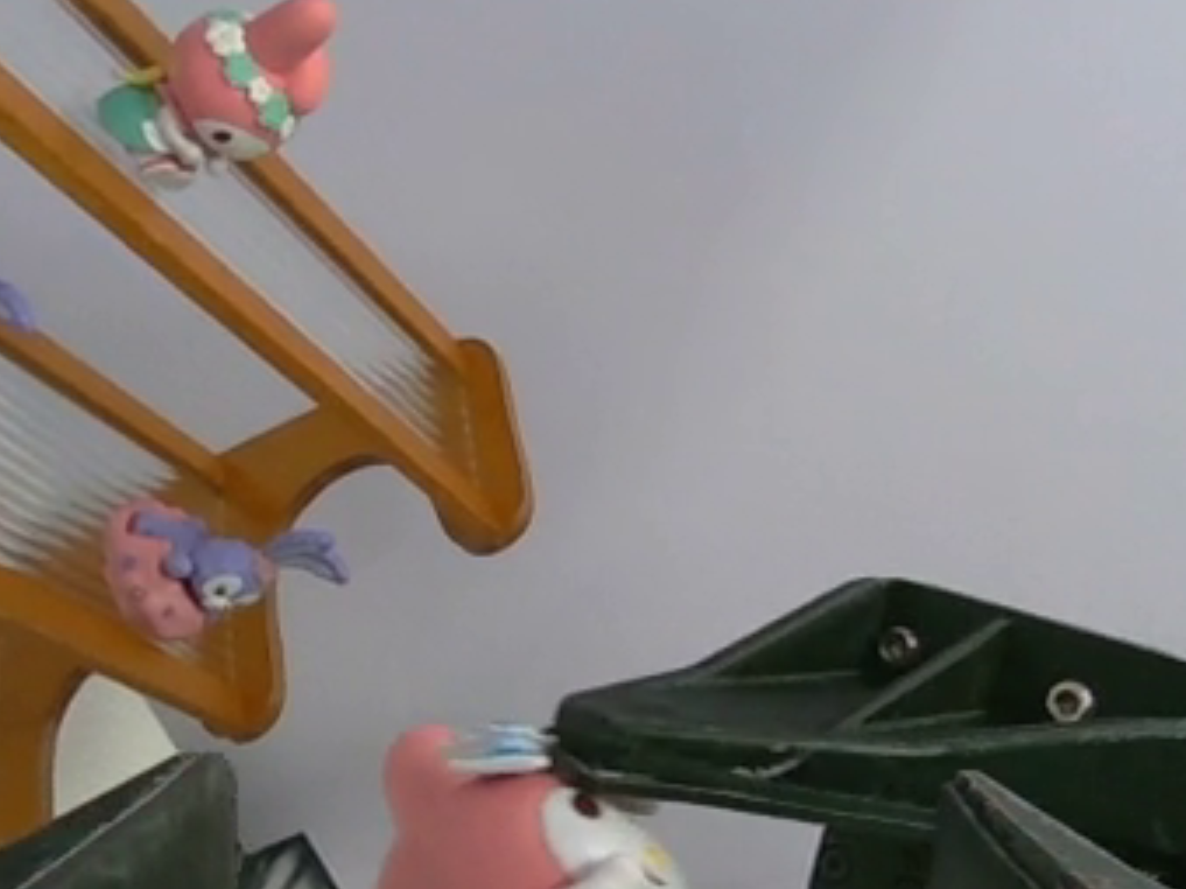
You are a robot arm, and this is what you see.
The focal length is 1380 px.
The longest side of the pink figurine seen at (x=236, y=85) is approximately 7.7 cm.
From the lens, the pink figurine seen at (x=236, y=85) is about 39.8 cm away.
